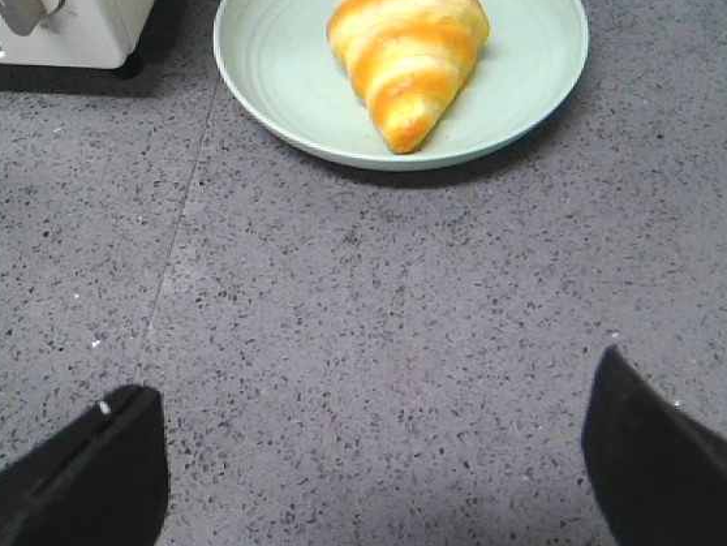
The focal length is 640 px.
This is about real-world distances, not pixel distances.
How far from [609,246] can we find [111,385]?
0.226m

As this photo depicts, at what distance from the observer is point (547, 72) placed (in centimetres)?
34.1

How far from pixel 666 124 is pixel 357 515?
9.79 inches

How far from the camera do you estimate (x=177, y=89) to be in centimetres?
35.8

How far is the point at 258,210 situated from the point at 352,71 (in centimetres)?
8.7

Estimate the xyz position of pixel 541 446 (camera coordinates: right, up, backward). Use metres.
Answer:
(0.068, -0.066, -0.250)

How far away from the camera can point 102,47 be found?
1.035ft

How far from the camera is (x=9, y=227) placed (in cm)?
31.1

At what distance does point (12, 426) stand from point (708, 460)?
0.257 metres

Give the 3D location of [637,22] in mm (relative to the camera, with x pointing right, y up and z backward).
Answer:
(161, 147, -376)

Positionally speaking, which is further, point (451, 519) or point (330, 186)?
point (330, 186)

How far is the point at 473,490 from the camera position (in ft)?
0.796

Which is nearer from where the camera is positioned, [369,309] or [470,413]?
[470,413]

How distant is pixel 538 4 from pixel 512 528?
0.282 metres

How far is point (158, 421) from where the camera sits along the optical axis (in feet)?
0.378

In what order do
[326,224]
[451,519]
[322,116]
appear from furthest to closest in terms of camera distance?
[322,116] > [326,224] > [451,519]

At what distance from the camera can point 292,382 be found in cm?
26.6

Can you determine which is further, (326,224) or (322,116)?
(322,116)

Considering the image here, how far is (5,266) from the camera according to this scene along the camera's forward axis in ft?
0.981

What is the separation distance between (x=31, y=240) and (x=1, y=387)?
2.91 inches

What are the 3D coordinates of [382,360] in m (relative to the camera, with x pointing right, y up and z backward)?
(0.008, -0.037, -0.270)

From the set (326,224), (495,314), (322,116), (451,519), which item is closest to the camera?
(451,519)

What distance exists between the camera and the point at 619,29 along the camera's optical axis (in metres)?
0.374
